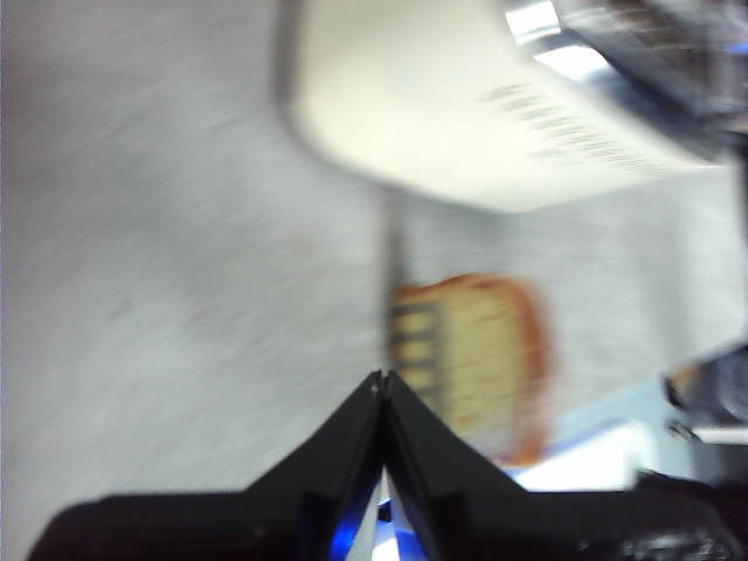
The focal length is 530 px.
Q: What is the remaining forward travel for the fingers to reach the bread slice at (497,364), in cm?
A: About 15.2 centimeters.
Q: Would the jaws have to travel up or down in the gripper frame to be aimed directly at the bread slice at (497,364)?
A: Down.
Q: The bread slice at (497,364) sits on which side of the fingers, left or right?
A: Right.
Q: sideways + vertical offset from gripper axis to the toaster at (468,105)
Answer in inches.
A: 1.6 inches to the right, 2.4 inches up.
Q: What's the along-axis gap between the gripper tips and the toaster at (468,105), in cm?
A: About 15.8 centimeters.
